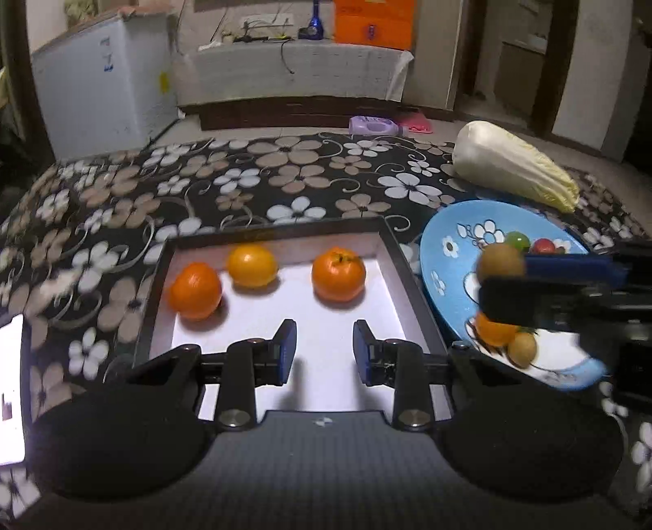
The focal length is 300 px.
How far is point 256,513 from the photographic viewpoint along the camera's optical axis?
0.036 m

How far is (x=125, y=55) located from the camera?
100.7 cm

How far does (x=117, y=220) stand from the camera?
0.295 m

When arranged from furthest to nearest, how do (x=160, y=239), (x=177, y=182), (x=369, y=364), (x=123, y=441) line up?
(x=177, y=182)
(x=160, y=239)
(x=369, y=364)
(x=123, y=441)

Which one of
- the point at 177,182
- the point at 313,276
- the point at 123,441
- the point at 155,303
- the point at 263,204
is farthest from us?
the point at 177,182

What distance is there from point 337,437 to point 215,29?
7.207ft

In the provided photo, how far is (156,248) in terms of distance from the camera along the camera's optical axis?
26.5 cm

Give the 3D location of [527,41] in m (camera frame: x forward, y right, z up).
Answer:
(1.894, 2.020, 2.198)

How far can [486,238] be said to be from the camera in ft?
0.898

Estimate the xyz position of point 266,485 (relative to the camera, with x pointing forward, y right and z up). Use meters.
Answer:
(0.042, -0.010, -0.039)

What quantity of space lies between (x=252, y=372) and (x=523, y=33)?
12.635 ft

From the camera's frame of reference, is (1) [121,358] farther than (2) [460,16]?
No

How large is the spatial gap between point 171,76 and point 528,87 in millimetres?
3074

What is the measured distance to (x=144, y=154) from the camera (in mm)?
415

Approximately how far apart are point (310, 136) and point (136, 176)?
0.896ft

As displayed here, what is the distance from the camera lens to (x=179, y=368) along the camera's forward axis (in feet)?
0.258

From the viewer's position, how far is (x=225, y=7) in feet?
4.348

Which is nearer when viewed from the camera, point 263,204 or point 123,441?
point 123,441

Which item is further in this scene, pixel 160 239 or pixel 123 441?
pixel 160 239

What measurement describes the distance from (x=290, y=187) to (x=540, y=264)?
283 millimetres

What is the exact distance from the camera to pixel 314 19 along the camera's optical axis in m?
1.342

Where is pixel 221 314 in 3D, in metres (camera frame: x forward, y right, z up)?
(0.214, -0.077, -0.037)

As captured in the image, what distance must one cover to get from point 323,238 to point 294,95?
152.3 cm
